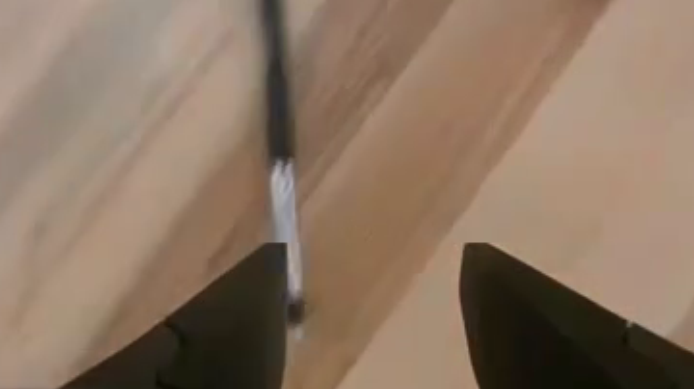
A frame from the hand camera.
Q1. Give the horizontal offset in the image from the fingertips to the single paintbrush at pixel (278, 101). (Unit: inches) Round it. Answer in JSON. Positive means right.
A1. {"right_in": -1}

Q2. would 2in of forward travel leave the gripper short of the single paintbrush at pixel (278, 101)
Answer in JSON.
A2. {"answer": true}

